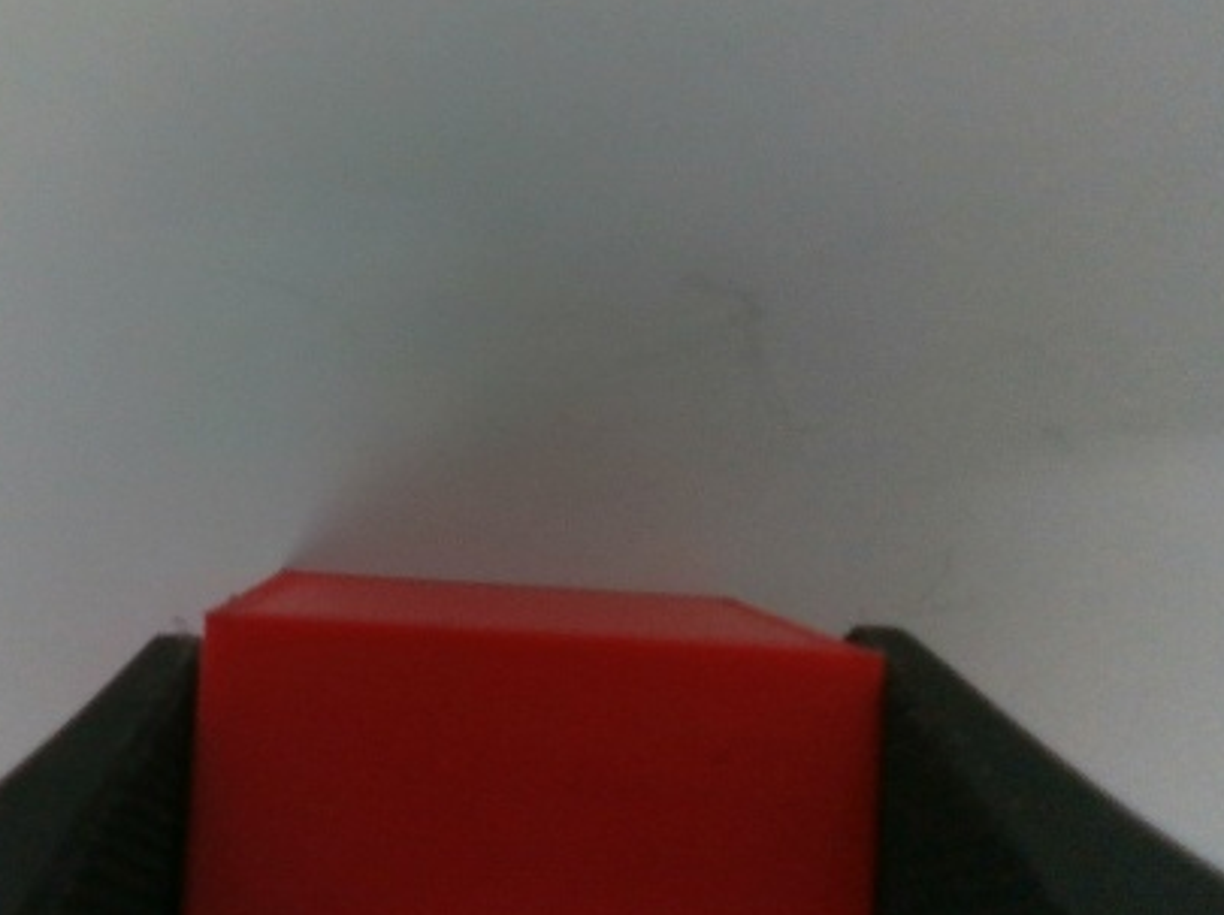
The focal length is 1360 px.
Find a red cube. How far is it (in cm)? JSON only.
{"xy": [521, 759], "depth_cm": 10.0}
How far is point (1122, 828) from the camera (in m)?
0.09
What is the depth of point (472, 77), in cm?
14.4
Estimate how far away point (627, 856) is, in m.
0.10
